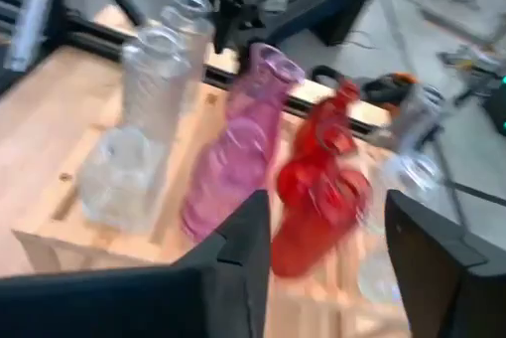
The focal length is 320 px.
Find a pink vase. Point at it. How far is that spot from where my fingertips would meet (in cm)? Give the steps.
Where the fingertips would meet: at (326, 211), depth ≈ 10.9 cm
Pink vase: at (235, 158), depth ≈ 26.3 cm
Ahead = object depth - fingertip depth = 26.3 - 10.9 = 15.4 cm
Right of the fingertips ≈ -5.9 cm
Down from the fingertips ≈ -1.7 cm
Distance = √(ahead² + right² + down²) = √(15.4² + (-5.9)² + (-1.7)²) = 16.6 cm
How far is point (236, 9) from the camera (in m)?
0.433
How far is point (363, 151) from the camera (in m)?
0.473
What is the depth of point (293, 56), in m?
2.498
